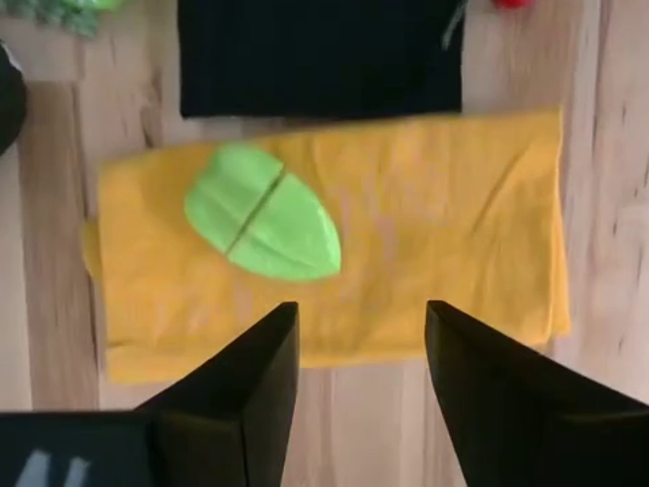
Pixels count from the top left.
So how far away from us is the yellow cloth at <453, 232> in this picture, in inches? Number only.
8.5
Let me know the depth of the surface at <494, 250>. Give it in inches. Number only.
8.4
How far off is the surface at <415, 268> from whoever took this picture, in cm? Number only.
22.0
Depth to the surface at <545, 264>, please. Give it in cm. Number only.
21.0
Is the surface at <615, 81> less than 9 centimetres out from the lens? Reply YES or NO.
NO.
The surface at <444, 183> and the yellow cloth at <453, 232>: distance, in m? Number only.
0.025
